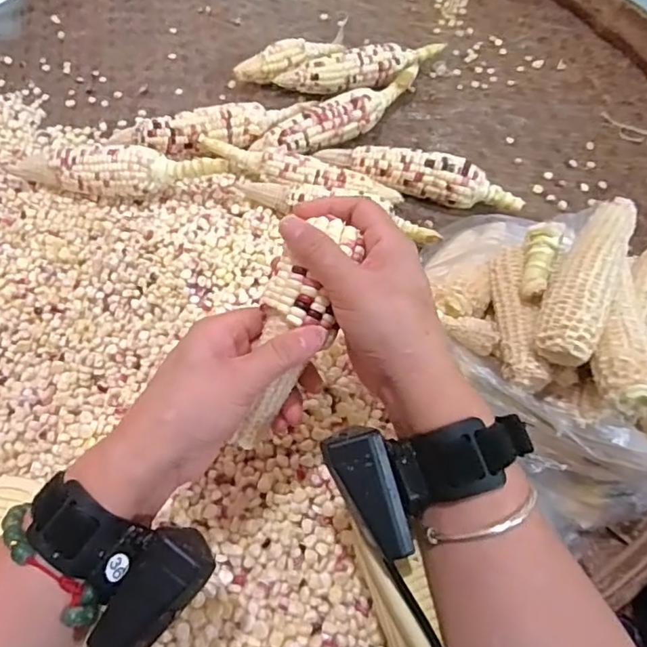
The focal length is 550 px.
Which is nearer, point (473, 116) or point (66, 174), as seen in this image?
point (66, 174)

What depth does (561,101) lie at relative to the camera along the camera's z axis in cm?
75.4

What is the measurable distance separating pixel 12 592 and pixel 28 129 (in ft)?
1.832

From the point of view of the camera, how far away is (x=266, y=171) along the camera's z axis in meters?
0.578

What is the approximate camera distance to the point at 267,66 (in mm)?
680

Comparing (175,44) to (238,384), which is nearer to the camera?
(238,384)

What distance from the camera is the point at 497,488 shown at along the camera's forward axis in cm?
28.9

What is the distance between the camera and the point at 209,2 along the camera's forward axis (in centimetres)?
82.2

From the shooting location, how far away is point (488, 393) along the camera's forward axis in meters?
0.401

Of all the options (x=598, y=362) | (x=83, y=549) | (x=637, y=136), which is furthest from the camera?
(x=637, y=136)

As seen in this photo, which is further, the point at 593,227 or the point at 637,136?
the point at 637,136

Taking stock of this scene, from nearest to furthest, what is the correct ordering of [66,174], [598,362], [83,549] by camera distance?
1. [83,549]
2. [598,362]
3. [66,174]

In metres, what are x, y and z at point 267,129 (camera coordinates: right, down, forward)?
(-0.067, -0.222, 0.615)

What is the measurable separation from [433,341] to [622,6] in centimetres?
71.9

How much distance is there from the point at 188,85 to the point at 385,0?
379mm

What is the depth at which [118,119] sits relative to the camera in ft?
2.110

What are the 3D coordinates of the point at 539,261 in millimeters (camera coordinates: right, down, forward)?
(150, -44, 403)

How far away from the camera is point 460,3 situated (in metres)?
0.868

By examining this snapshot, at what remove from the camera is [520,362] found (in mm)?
389

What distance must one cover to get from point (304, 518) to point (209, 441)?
0.474ft

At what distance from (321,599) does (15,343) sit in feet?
1.077

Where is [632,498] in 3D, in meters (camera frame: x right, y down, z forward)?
(0.217, 0.124, 0.418)

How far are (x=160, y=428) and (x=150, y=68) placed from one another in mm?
609
